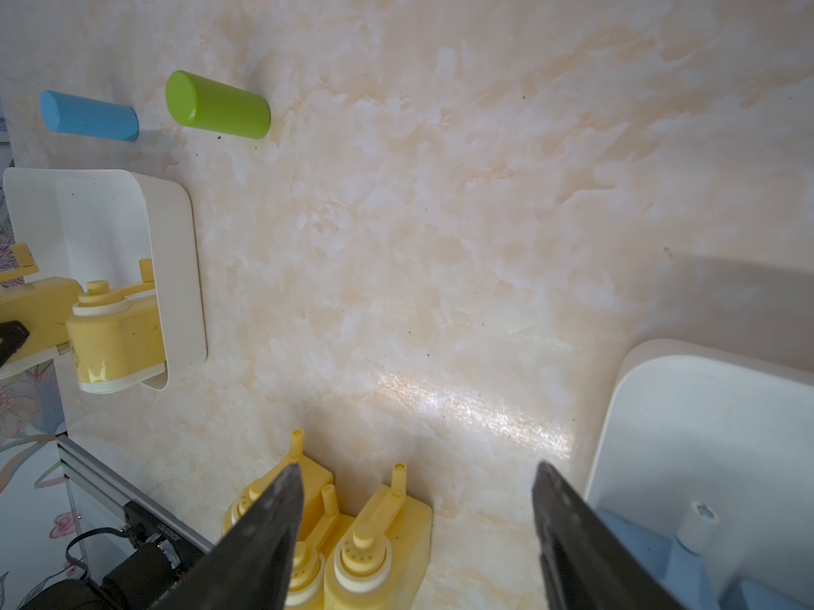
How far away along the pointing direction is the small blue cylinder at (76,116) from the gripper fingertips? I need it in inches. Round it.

10 inches.

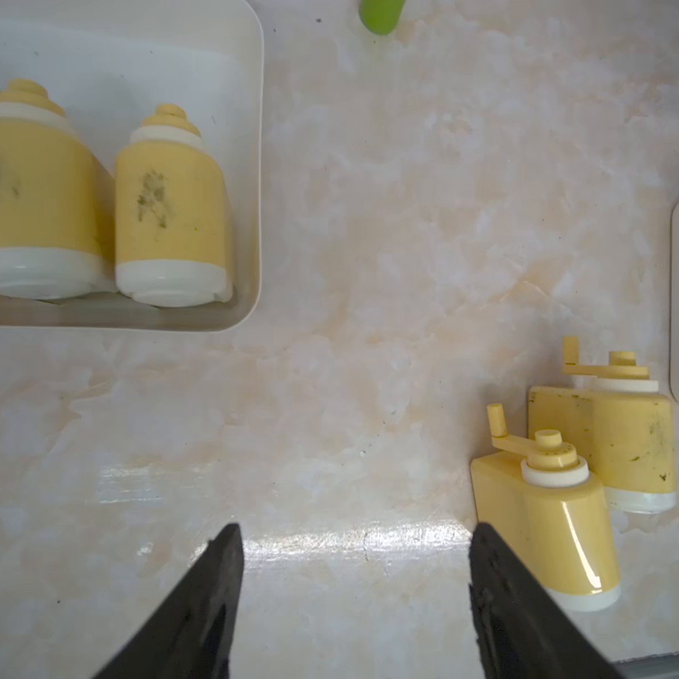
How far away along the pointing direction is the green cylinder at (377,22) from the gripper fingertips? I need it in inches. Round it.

11 inches.

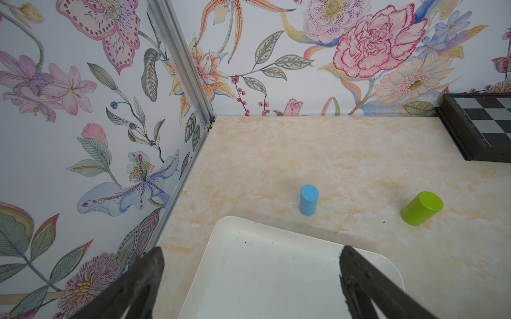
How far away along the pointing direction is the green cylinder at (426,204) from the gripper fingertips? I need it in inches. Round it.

5 inches.

